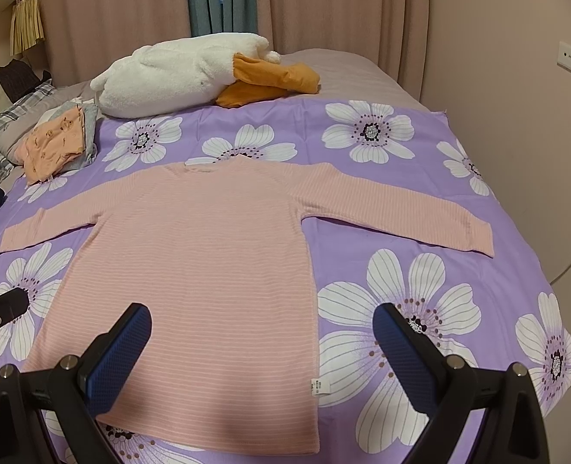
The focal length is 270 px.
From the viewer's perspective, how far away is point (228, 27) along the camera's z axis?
1.017 meters

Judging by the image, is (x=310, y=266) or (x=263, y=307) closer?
(x=263, y=307)

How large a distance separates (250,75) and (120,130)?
405mm

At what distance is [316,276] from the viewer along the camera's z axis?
333mm

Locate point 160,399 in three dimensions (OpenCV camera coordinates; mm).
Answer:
(-125, 174, 211)

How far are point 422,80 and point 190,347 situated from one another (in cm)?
162.9

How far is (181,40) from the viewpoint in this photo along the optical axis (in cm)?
53.5

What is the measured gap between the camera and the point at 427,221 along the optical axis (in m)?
0.400

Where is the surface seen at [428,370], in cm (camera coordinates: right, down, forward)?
(4.6, 4.3, 6.6)

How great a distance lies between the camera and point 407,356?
79mm

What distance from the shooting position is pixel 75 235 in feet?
1.254

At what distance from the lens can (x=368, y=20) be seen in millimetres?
979

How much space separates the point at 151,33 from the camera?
97.7 cm

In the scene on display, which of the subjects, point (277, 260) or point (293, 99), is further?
point (293, 99)

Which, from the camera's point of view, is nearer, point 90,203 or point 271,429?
point 271,429

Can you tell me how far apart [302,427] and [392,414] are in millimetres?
93

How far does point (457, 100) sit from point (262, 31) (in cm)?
99.9
